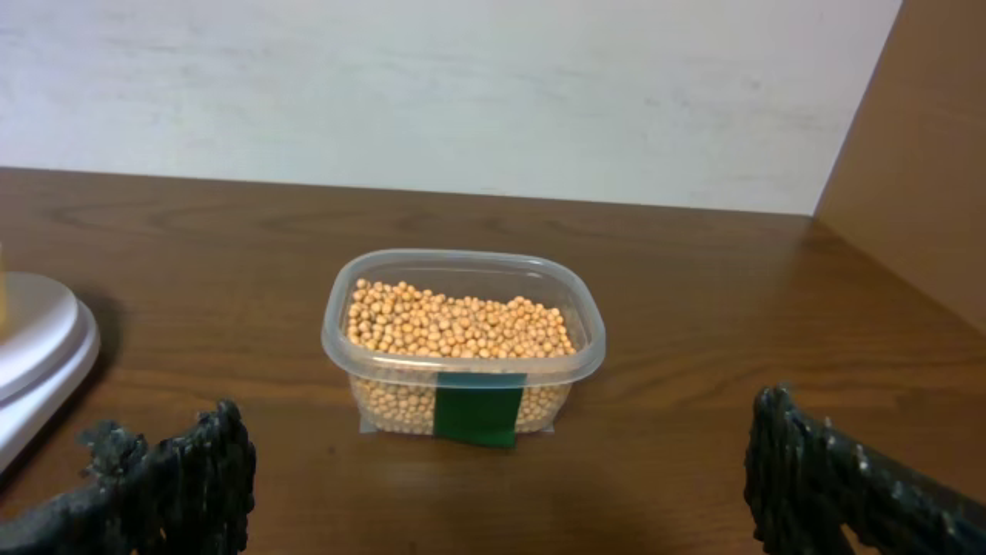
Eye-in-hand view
> Estimate how much forward motion is left before the fingertips draw even with the scale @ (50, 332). Use m.
0.176
> Left or right: which way must the jaws travel to line up with the scale?
left
